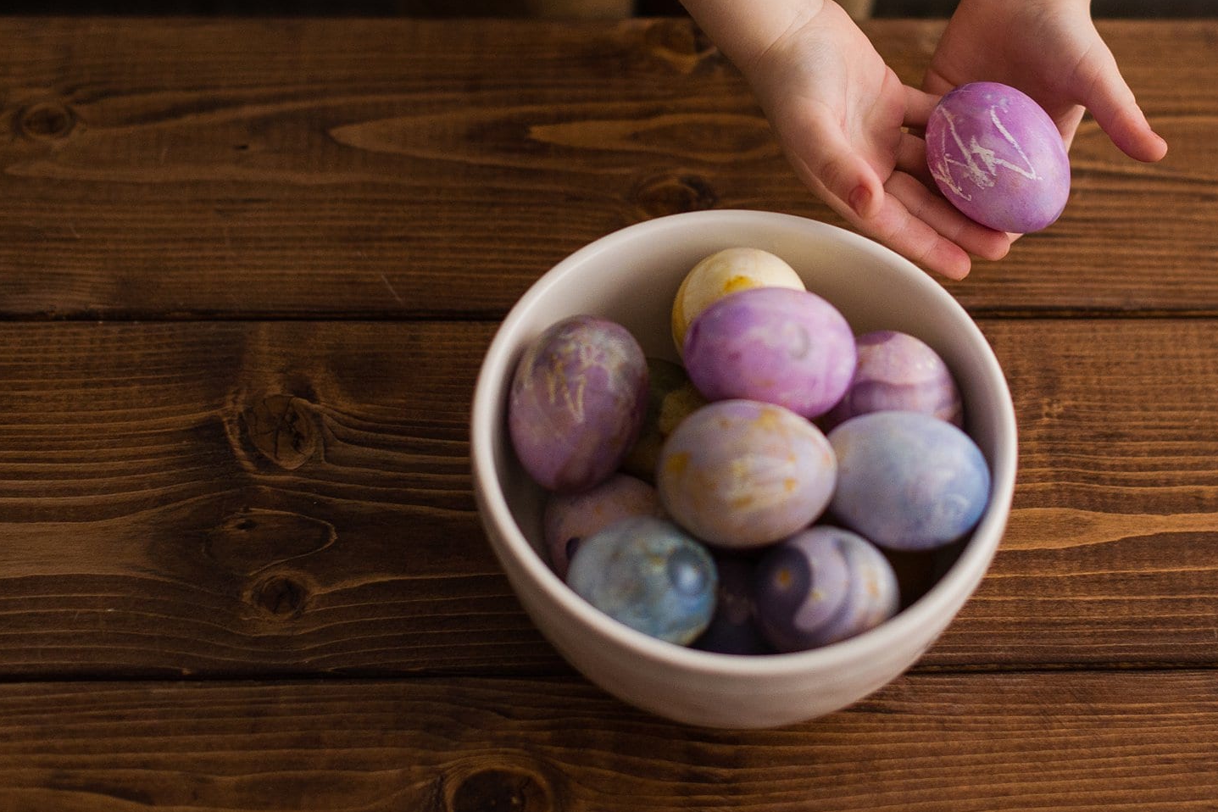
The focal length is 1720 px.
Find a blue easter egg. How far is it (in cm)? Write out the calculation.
Location: (647, 577)
Edges: (578, 548), (712, 606)
Apparent span = √((712 - 578)² + (606 - 548)²) = 146 px
Actual span ≈ 4.6 cm
Distance = focal length · actual span / apparent span = 1720 · 4.6 / 146 = 54.2 cm
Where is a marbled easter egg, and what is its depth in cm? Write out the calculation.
Location: (744, 474)
Edges: (658, 477), (834, 469)
Apparent span = √((834 - 658)² + (477 - 469)²) = 176 px
Actual span ≈ 5.6 cm
Distance = focal length · actual span / apparent span = 1720 · 5.6 / 176 = 54.7 cm
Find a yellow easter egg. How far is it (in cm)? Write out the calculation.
Location: (725, 282)
Edges: (671, 309), (780, 257)
Apparent span = √((780 - 671)² + (309 - 257)²) = 121 px
Actual span ≈ 4.3 cm
Distance = focal length · actual span / apparent span = 1720 · 4.3 / 121 = 61.1 cm
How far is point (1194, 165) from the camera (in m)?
0.787
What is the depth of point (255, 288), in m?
0.723
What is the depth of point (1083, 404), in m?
0.703
